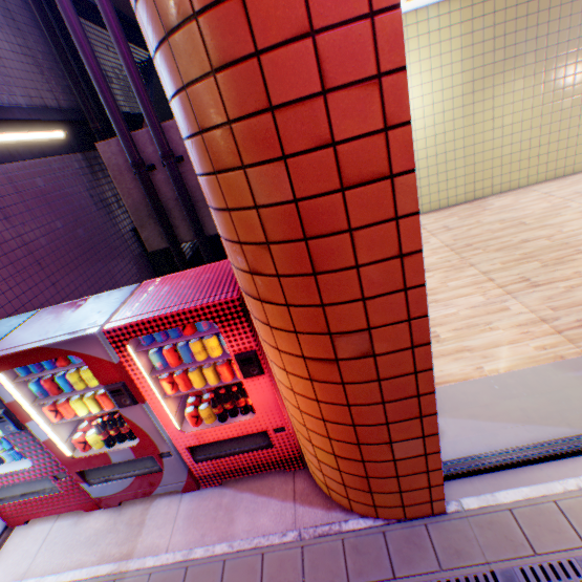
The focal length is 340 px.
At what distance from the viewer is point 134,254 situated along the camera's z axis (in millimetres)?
8090

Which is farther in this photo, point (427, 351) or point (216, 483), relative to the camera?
point (216, 483)

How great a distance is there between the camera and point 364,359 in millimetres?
1977

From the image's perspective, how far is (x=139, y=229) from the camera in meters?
6.71

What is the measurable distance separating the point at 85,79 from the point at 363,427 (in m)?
8.96

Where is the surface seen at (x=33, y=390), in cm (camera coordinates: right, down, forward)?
(-236, 92, 310)

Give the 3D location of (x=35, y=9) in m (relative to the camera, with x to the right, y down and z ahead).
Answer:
(-4.73, -5.19, 6.51)

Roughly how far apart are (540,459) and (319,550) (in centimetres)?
205

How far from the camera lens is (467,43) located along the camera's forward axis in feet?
24.7

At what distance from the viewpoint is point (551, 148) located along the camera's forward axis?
847 centimetres

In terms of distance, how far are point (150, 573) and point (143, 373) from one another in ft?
5.93

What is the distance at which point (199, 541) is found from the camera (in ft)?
9.95

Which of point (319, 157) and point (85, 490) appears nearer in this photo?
point (319, 157)

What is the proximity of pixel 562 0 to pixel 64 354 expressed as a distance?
1105cm

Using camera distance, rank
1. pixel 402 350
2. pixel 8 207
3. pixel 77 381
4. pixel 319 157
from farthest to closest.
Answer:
pixel 8 207 → pixel 77 381 → pixel 402 350 → pixel 319 157

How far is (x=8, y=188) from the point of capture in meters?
5.13

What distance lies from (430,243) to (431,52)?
426cm

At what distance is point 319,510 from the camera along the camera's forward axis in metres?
2.99

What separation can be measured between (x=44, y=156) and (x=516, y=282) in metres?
8.19

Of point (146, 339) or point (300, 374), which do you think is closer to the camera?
point (300, 374)

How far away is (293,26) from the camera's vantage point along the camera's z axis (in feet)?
4.23

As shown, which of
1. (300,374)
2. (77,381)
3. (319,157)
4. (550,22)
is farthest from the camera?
(550,22)

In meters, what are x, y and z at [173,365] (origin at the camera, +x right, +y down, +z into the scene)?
(-1.03, 0.66, 2.95)
